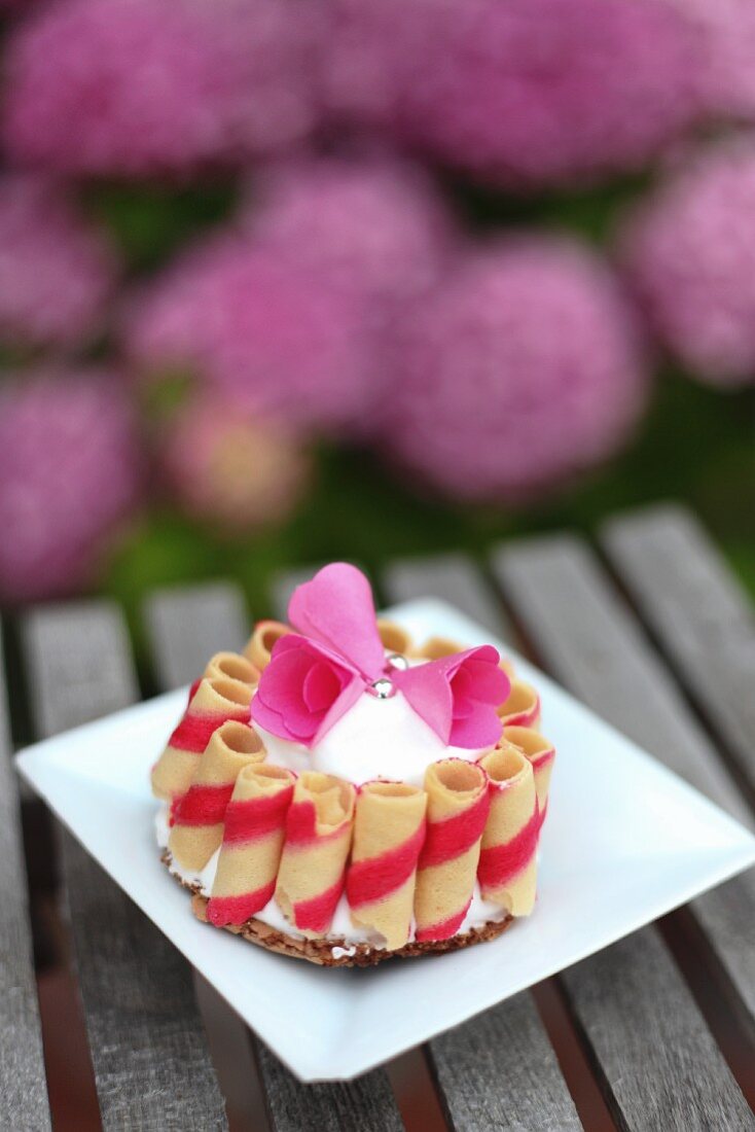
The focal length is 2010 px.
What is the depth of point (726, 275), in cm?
85.4
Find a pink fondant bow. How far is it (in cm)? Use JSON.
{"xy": [360, 663], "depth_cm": 57.7}
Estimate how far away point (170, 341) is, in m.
0.83
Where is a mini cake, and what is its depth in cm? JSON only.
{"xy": [356, 787], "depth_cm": 55.1}
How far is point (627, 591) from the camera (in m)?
0.82
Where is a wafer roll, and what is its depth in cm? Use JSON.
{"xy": [451, 847], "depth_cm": 54.7}
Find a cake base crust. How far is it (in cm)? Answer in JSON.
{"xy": [324, 948], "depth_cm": 54.8}
